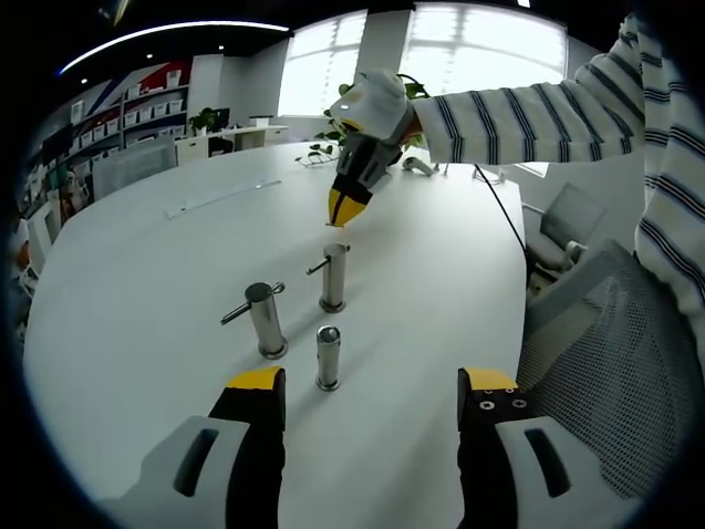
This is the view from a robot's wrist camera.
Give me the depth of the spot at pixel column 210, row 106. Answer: Depth: 340.0 cm.
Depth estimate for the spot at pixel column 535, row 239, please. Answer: It's about 128.1 cm away.
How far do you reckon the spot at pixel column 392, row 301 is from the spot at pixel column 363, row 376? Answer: They're about 9.6 cm apart.
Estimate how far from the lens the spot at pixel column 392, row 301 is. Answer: It's about 24.6 cm away.
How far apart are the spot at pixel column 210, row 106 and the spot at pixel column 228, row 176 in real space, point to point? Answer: Just about 492.6 cm.
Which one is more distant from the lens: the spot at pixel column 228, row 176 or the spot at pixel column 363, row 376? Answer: The spot at pixel column 228, row 176.
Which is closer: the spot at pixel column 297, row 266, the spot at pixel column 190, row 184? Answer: The closer one is the spot at pixel column 297, row 266.
